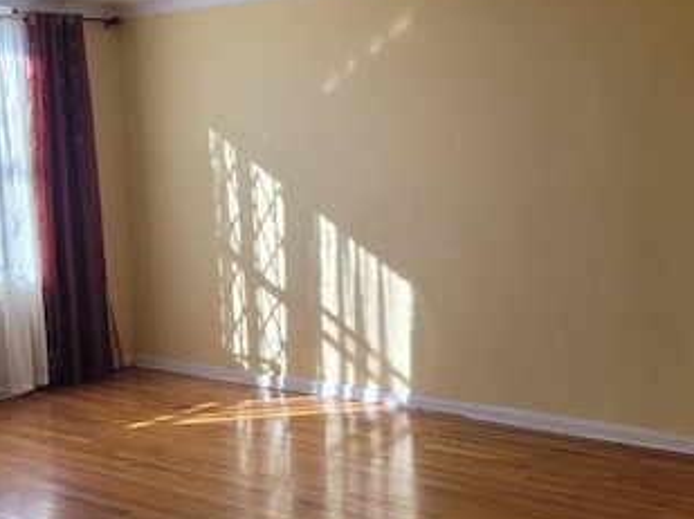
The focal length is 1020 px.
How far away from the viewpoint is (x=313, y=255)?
5.94 meters

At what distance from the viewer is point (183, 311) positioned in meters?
6.69

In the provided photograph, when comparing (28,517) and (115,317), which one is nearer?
(28,517)

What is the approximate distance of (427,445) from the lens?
4921mm

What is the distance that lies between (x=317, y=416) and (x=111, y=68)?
2.83m

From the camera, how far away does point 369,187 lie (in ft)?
18.6

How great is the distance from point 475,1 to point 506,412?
2106 millimetres

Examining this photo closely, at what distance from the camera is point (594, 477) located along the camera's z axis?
4.40 metres

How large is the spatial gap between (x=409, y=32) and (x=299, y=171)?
1083 mm

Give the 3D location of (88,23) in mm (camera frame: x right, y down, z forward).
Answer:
(-1673, -1528, 6586)

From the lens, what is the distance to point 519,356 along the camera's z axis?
518cm

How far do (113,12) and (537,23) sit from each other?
10.1 feet

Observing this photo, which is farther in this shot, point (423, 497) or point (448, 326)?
point (448, 326)

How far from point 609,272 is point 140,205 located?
3356 mm

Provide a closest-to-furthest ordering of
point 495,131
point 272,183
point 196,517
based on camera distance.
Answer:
point 196,517 < point 495,131 < point 272,183

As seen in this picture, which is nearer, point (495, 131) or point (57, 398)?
point (495, 131)

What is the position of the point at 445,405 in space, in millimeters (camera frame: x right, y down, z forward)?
(533, 787, 5471)

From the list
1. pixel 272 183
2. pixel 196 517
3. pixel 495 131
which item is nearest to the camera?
pixel 196 517

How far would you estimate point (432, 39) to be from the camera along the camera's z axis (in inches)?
208

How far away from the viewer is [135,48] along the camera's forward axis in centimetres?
669

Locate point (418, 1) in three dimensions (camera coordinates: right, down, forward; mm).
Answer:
(376, -1351, 5305)

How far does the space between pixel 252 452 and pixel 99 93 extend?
295 centimetres

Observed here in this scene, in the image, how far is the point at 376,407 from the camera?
5668 millimetres
